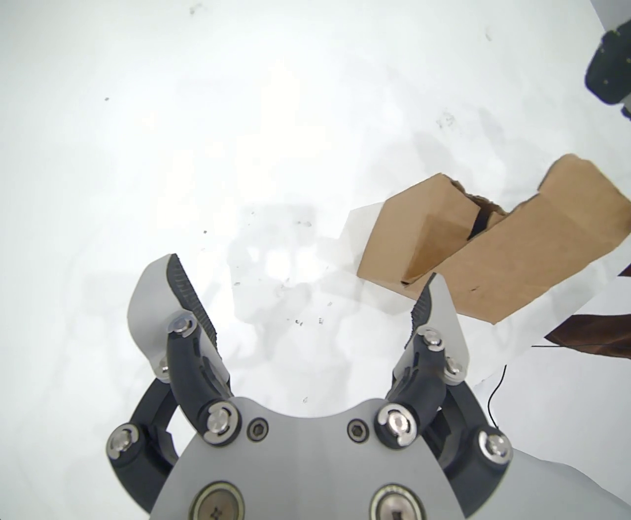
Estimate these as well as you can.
<question>What's the z-distance of pixel (378, 256) from the camera? Round it. Don't use digits.</question>
<answer>Nineteen centimetres.</answer>
<question>Tell me: pixel (161, 183) or pixel (456, 197), which is nearer the camera?</question>
<answer>Pixel (456, 197).</answer>
<question>In this photo, does pixel (88, 446) lie less than 9 centimetres from the point the shot was taken from?</question>
<answer>No.</answer>
<question>What is the distance between pixel (214, 183) and pixel (88, 446), measured point to point? Round it. Don't use digits.</question>
<answer>Twenty-six centimetres.</answer>
<question>the depth at pixel (280, 373)? Round it. Don't use digits.</question>
<answer>Twenty-two centimetres.</answer>
